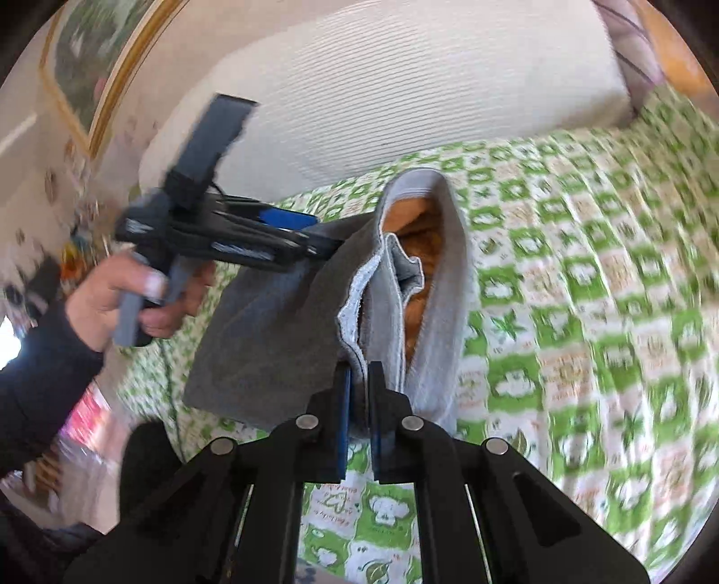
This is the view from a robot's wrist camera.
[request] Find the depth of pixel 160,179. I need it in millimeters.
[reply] 693
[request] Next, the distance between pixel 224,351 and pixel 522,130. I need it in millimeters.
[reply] 580
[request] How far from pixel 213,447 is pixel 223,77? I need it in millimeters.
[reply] 718
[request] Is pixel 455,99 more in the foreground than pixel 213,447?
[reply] no
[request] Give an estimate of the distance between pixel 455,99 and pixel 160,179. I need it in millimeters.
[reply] 897
